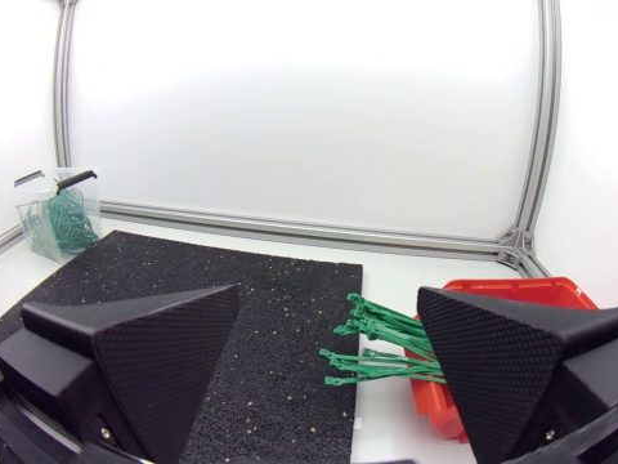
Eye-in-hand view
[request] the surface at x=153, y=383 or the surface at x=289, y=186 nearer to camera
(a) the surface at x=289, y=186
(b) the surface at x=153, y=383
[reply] (b)
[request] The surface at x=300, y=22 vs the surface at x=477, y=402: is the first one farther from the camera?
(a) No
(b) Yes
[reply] (b)
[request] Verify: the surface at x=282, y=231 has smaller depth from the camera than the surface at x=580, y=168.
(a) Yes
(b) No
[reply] (b)
